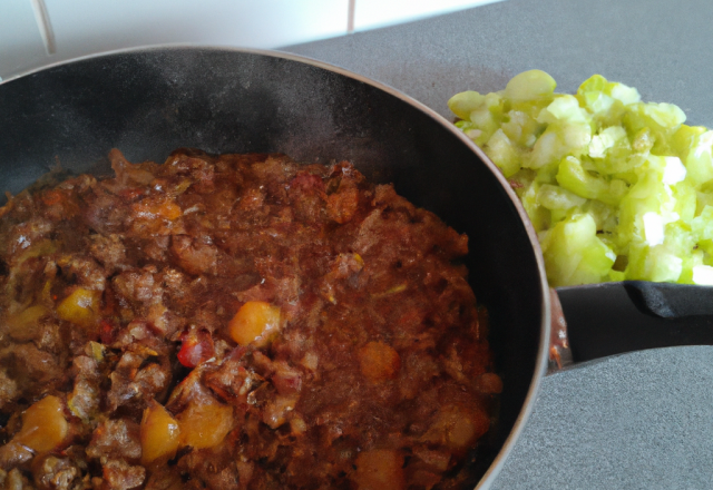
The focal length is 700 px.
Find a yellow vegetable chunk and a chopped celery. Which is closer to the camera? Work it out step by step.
Yellow vegetable chunk: at (158, 433), depth ~ 22.8 cm
Chopped celery: at (602, 177), depth ~ 32.1 cm
Comparison: 22.8 < 32.1
Closer to the camera: yellow vegetable chunk
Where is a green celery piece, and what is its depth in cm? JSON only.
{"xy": [575, 253], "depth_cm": 29.1}
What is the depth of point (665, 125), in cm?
32.1
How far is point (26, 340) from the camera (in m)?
0.247
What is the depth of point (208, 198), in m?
0.280
